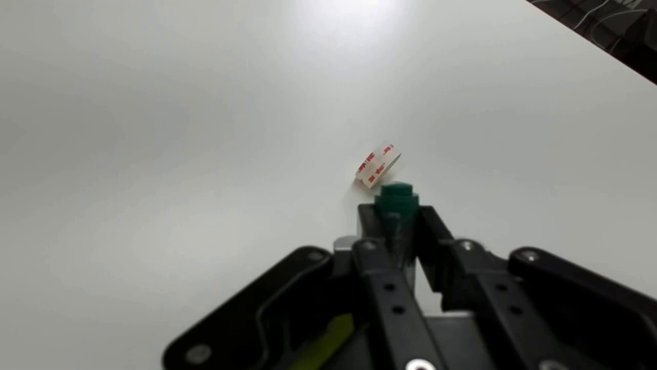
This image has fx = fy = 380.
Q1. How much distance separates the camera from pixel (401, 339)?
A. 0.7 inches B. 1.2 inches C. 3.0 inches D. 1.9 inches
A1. C. 3.0 inches

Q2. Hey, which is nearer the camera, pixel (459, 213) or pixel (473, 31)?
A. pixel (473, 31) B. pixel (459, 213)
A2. B. pixel (459, 213)

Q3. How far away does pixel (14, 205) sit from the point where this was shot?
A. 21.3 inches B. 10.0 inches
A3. B. 10.0 inches

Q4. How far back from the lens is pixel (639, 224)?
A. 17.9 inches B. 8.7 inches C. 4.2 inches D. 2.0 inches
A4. A. 17.9 inches

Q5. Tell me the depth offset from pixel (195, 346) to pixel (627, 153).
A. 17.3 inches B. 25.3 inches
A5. A. 17.3 inches

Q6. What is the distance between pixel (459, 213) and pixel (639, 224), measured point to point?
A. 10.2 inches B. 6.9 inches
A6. A. 10.2 inches

